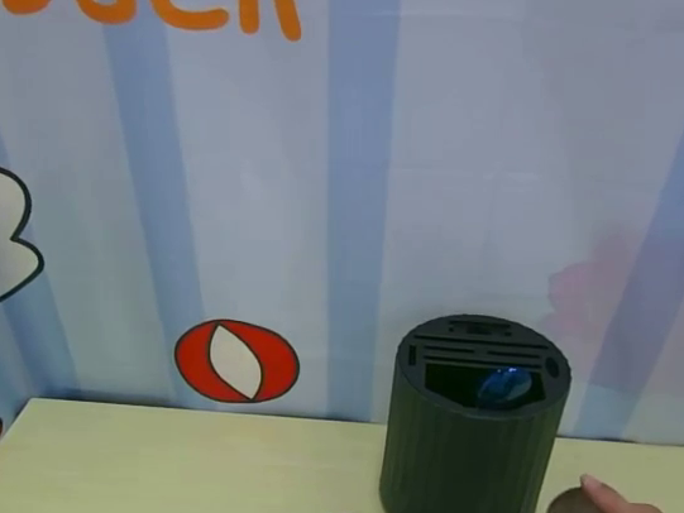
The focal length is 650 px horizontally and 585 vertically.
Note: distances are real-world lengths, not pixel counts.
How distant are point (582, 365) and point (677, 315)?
4.25 inches

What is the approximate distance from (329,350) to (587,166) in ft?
1.070

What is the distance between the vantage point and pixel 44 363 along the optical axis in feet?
2.515

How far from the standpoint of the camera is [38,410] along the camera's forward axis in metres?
0.750

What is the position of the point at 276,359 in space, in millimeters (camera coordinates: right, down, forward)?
(-73, 127, 720)

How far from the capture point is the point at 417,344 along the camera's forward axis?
1.906ft

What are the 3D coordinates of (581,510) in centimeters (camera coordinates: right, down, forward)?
(15.5, 18.2, 41.7)

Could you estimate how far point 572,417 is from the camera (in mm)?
749

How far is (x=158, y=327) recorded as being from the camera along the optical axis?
0.713 metres

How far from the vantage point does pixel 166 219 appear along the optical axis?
0.629 metres

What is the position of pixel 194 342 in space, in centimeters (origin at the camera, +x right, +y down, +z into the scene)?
(-16.4, 10.6, 71.7)

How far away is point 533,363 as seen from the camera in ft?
1.841

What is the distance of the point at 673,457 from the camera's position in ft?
2.383

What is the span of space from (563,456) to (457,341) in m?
0.270

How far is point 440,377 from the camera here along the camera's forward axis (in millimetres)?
606
